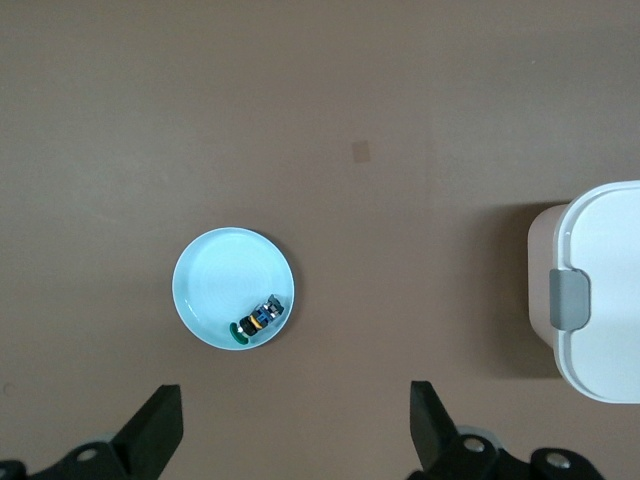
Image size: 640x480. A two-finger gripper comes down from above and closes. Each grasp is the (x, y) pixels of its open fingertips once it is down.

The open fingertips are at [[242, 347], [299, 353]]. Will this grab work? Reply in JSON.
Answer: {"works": false, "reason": "finger_hits_object"}

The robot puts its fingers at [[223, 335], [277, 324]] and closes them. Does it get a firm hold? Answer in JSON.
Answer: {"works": false, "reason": "slips"}

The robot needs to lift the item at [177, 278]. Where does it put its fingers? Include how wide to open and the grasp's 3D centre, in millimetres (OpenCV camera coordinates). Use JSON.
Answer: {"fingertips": [[246, 306], [271, 344]], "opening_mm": 69, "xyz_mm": [-97, 123, 584]}

